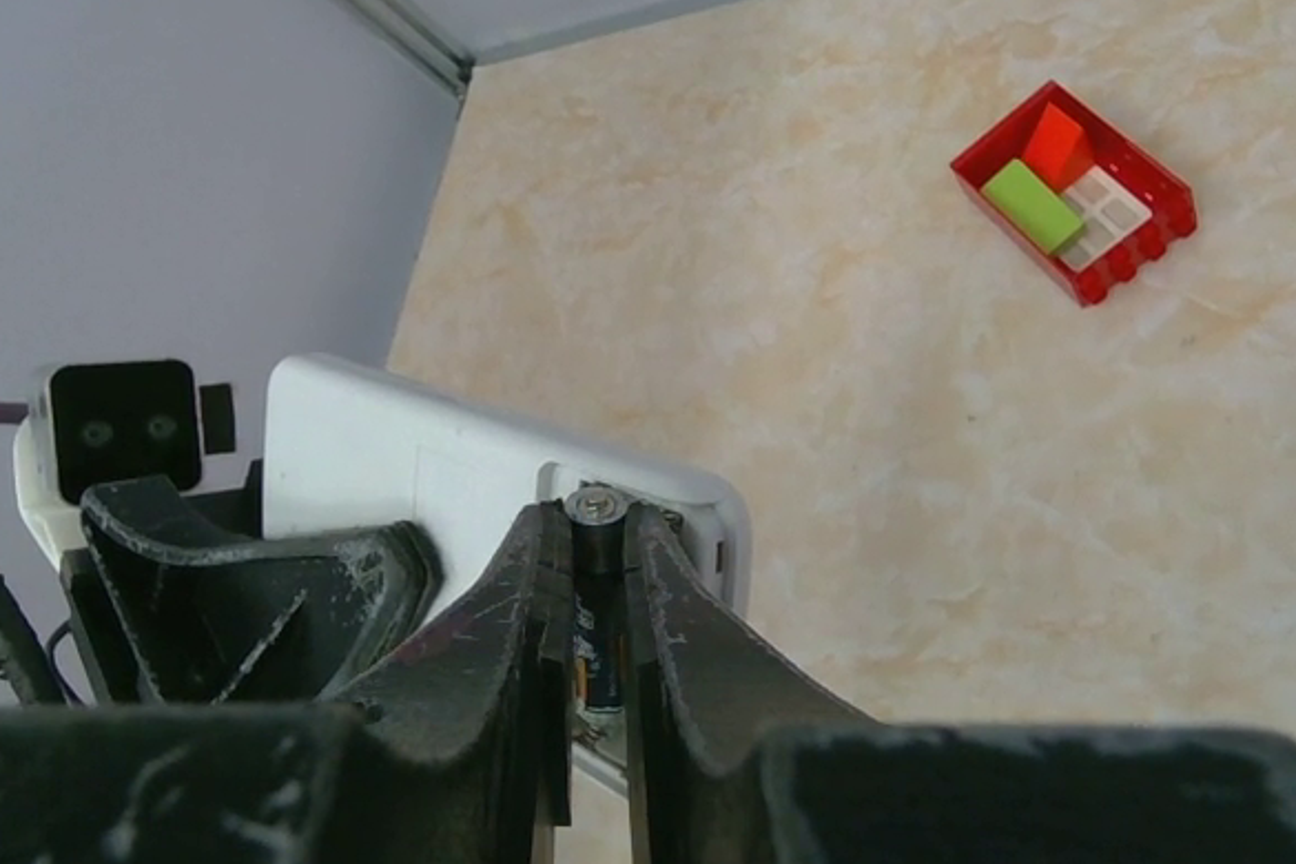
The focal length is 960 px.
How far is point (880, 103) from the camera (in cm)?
57.5
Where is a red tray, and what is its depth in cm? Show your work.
Pixel: (1159, 189)
Edges: (1005, 118), (1149, 262)
Apparent size = sqrt((1149 - 1005)^2 + (262 - 118)^2) = 204 px
Real size ≈ 10.3 cm
Distance = focal length * real size / apparent size = 960 * 10.3 / 204 = 48.5 cm
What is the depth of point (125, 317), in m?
0.649
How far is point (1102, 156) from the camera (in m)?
0.476
